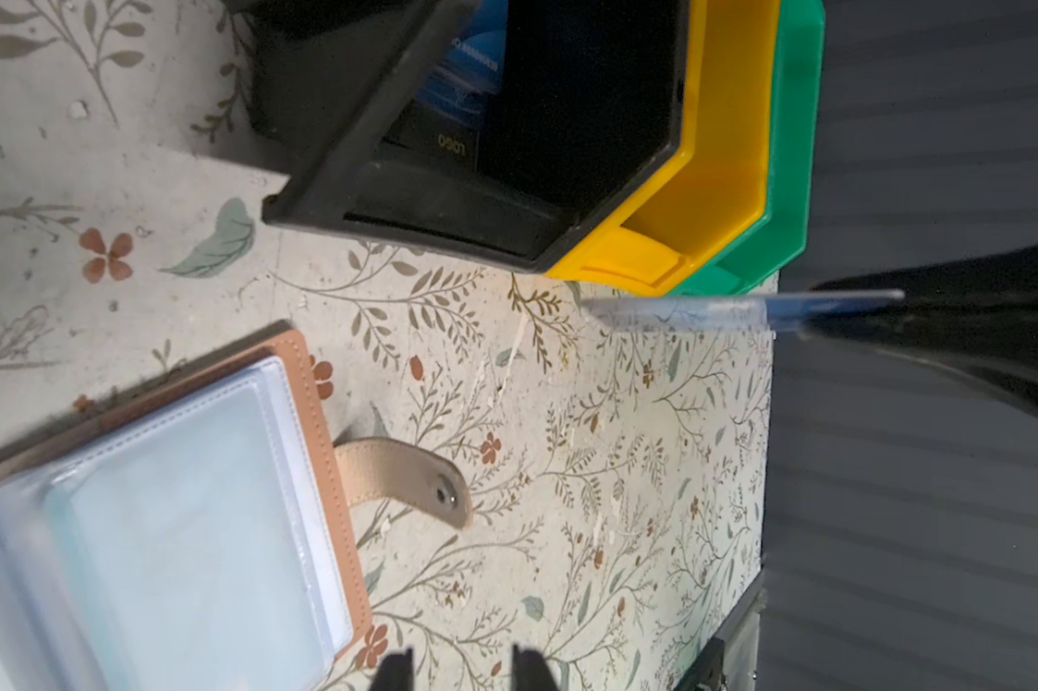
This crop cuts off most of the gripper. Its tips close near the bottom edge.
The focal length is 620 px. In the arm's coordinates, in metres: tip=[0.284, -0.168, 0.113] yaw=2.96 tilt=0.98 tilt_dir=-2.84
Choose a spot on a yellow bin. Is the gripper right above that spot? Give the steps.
Yellow bin: pixel (695, 206)
Going straight down, the gripper lands at: (169, 544)
Offset right in the image ≈ 0.253 m
Offset up in the image ≈ 0.093 m
Image right, in the arm's axes = (cos(yaw), sin(yaw)) = (cos(2.96), sin(2.96)) = (-0.984, 0.181)
Image up, in the arm's axes = (-sin(yaw), cos(yaw)) = (-0.181, -0.984)
Move = offset right × image right + offset up × image up = 0.253 × (-0.984, 0.181) + 0.093 × (-0.181, -0.984) = (-0.266, -0.046) m
Target = tip + move = (0.284, -0.168) + (-0.266, -0.046) = (0.018, -0.214) m
Length of the move = √((-0.266)² + (-0.046)²) = 0.270 m
Lined up (within 0.02 m)? 0.270 ≥ 0.02, so no
